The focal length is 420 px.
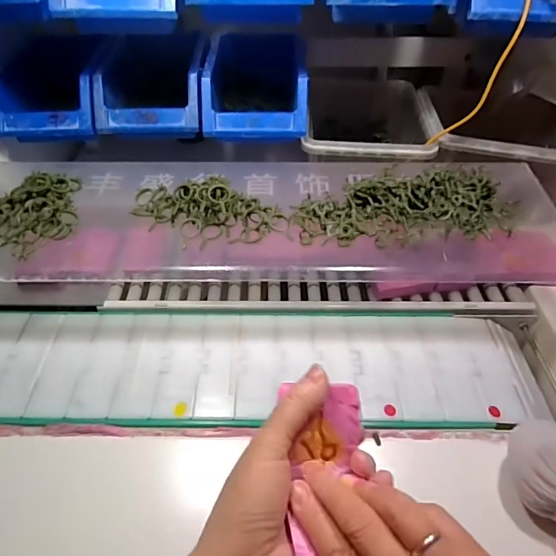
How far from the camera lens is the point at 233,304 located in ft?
1.562

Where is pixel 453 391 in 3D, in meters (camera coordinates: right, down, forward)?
(0.164, 0.105, 0.413)

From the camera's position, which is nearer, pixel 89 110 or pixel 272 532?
pixel 272 532

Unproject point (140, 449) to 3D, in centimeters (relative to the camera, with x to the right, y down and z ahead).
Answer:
(-19.1, 23.6, 60.7)

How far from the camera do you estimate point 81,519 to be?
56.2cm

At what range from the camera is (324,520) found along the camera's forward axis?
0.814 ft

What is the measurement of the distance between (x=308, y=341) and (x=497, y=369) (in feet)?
0.613

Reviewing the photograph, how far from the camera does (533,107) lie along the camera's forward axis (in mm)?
549

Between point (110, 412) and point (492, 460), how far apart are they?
343 millimetres

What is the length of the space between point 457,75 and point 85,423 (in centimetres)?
64.6

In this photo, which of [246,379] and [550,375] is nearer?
[246,379]

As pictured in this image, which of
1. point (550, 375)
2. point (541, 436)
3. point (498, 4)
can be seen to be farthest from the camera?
point (550, 375)

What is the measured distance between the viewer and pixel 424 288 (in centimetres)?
48.9

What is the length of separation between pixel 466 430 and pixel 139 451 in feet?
1.412

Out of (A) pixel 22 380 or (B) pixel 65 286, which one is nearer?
(A) pixel 22 380

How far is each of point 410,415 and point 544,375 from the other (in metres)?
0.180

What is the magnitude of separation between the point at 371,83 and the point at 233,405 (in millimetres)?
495

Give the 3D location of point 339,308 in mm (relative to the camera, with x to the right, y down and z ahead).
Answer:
(68, 32, 474)

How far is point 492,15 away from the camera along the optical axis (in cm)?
38.5

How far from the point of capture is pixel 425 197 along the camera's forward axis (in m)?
0.415

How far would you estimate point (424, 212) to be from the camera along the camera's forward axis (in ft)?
1.353

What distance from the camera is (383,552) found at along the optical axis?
0.722 feet

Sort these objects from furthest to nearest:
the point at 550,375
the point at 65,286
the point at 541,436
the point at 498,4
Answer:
the point at 65,286, the point at 550,375, the point at 498,4, the point at 541,436
